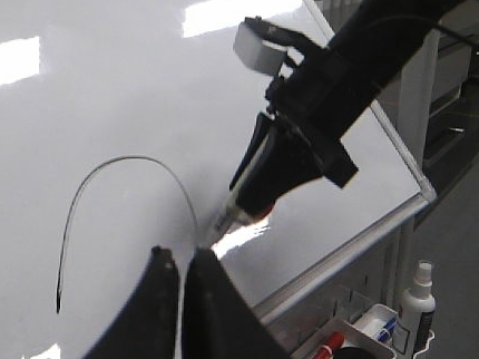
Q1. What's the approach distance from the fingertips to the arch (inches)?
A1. 13.8

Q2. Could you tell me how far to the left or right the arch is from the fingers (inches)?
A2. 1.6 to the left

